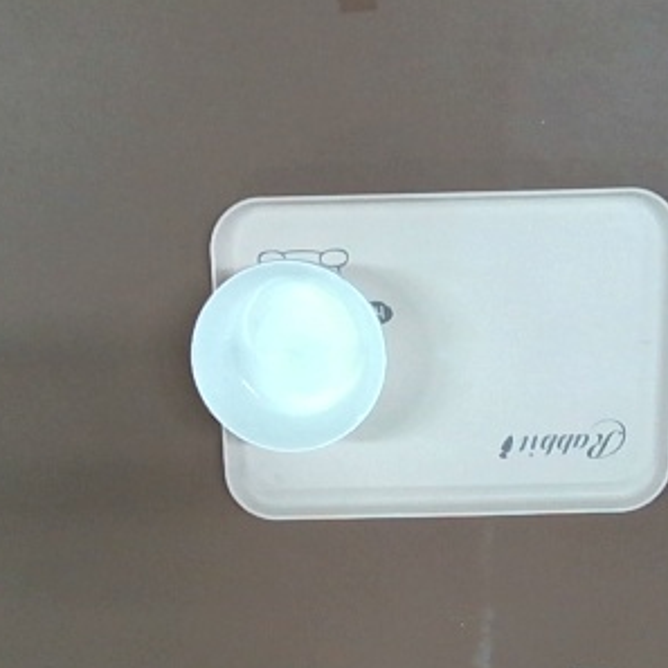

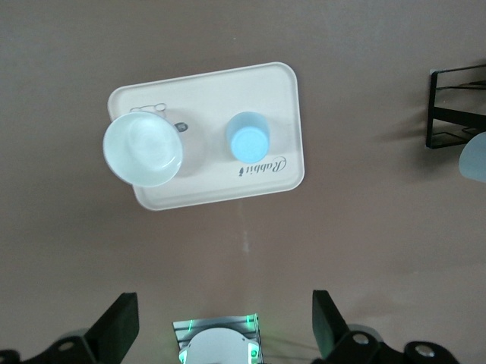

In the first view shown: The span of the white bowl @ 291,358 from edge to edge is 12.0 cm.
